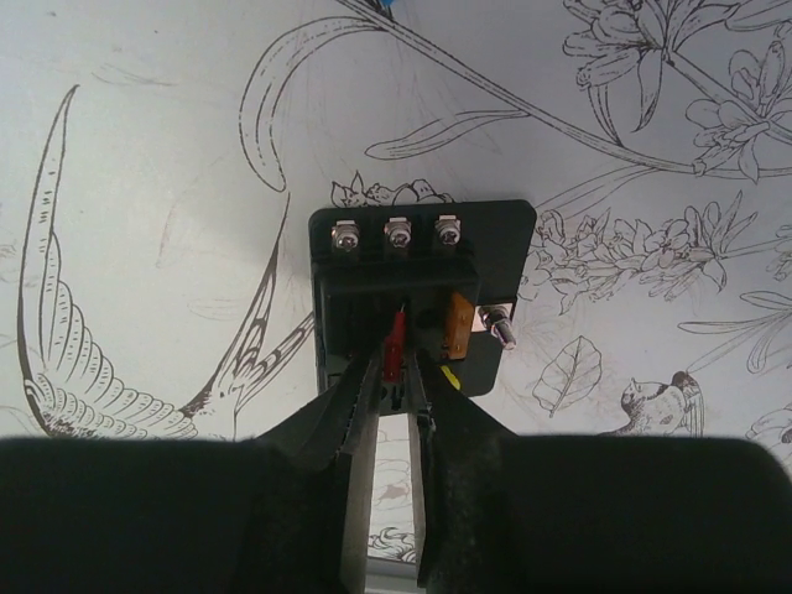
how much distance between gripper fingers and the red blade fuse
10 millimeters
